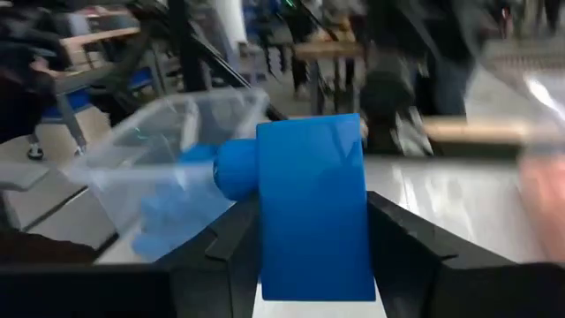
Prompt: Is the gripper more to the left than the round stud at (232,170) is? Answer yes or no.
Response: No

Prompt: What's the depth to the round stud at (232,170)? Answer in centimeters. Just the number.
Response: 10.6

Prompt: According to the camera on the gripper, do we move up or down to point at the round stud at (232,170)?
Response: up

